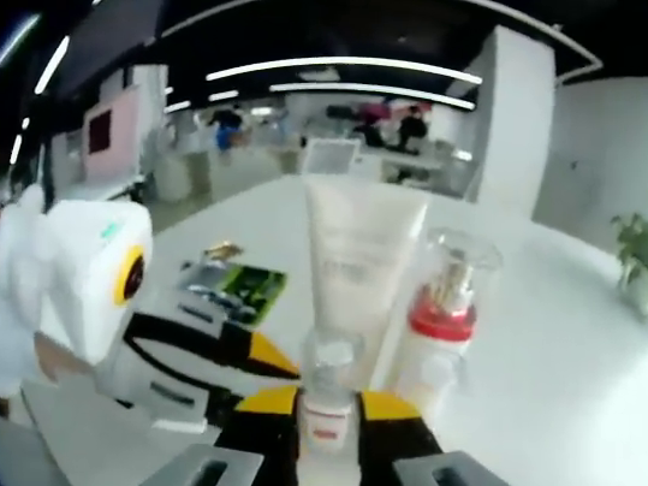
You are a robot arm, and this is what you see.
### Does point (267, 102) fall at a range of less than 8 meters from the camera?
Yep.

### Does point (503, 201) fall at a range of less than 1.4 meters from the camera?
Nope.

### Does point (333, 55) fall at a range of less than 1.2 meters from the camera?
Nope.

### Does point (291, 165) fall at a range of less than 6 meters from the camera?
Yep.

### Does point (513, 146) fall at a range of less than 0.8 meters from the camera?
Nope.

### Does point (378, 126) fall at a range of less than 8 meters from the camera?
Yep.

